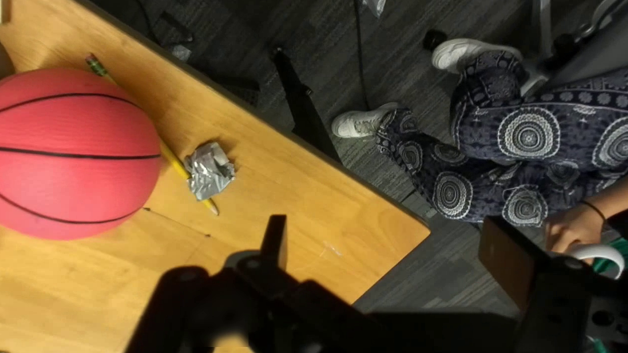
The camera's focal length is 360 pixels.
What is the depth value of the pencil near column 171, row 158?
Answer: 33.7 cm.
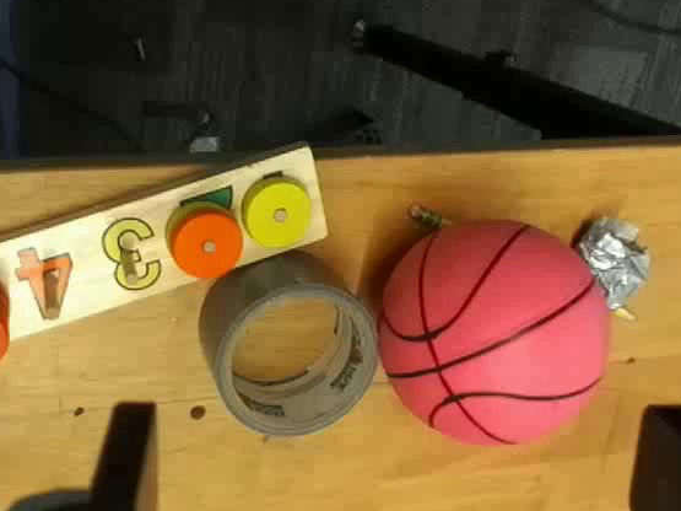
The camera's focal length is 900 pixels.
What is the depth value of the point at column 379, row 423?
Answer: 56.7 cm.
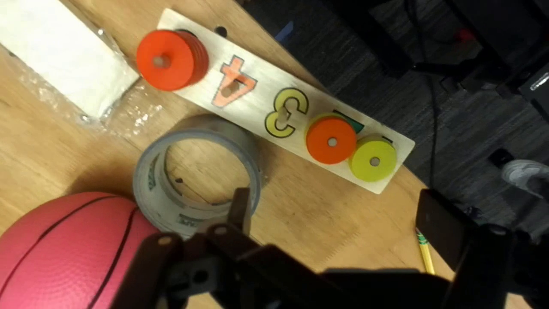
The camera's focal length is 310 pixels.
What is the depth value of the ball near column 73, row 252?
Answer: 18.7 cm.
